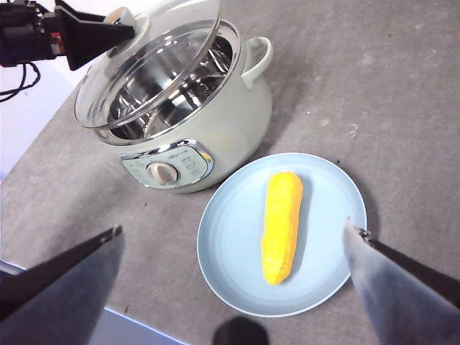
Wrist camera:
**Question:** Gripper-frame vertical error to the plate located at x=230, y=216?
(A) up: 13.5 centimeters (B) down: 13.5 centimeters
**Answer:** B

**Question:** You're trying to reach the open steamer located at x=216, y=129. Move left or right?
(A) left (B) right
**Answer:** A

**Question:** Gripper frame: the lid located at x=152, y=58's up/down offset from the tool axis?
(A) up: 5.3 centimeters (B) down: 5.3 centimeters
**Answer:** A

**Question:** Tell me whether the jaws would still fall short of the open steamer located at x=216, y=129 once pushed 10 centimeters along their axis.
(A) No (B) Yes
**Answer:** B

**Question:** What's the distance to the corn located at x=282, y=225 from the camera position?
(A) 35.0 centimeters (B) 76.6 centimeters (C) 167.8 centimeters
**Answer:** A

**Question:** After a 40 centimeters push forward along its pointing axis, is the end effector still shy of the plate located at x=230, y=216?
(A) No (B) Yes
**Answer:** A

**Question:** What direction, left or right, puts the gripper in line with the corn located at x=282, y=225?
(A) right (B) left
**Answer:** A

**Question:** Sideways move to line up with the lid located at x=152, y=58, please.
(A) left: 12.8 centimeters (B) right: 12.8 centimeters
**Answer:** A

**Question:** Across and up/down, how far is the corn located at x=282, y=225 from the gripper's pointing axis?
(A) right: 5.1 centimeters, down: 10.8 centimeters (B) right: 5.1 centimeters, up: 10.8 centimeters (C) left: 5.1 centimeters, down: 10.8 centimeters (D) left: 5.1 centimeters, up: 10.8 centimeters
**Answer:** A

